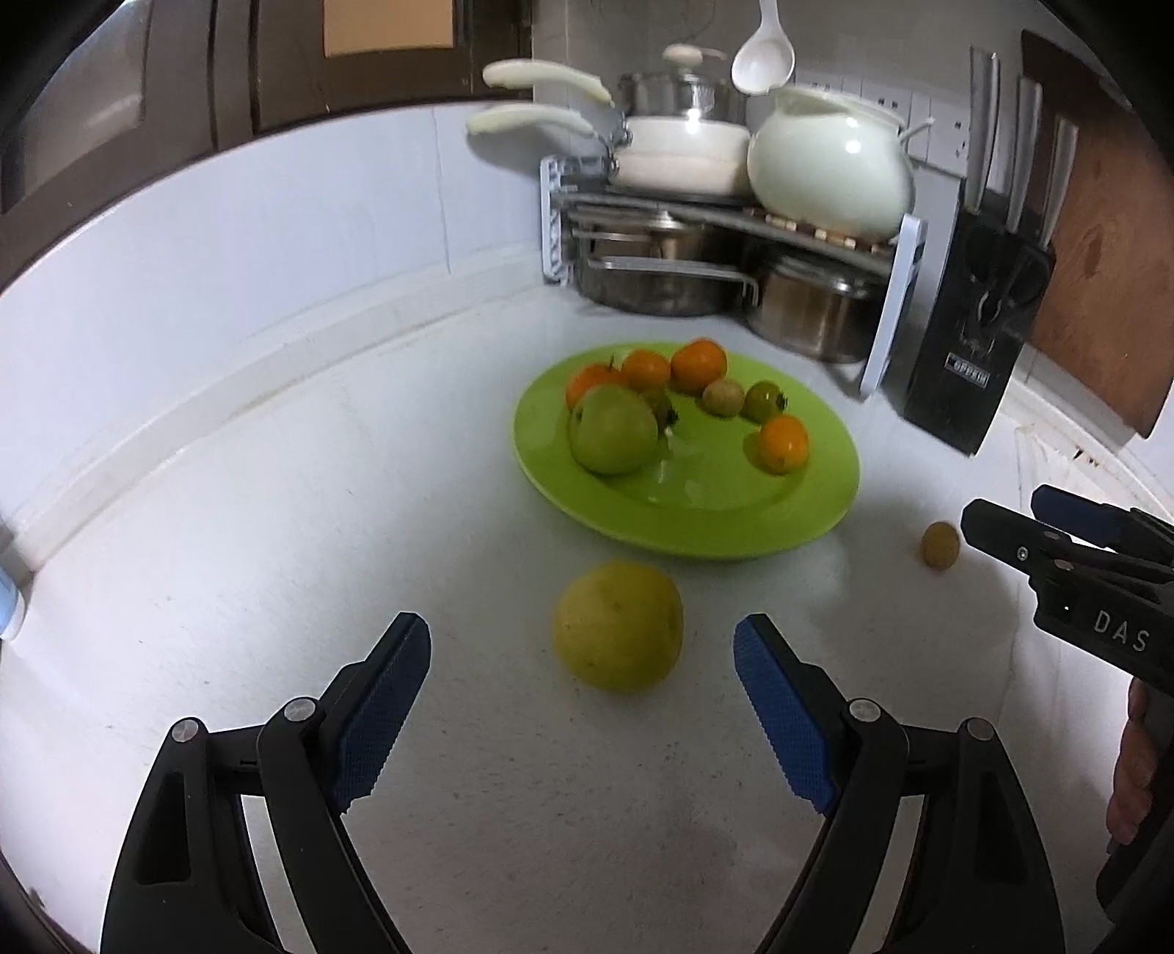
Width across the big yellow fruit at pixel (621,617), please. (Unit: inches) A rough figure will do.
2 in

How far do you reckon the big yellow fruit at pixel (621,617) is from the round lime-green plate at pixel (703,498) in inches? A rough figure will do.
5 in

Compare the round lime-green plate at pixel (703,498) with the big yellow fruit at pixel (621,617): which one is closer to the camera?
the big yellow fruit

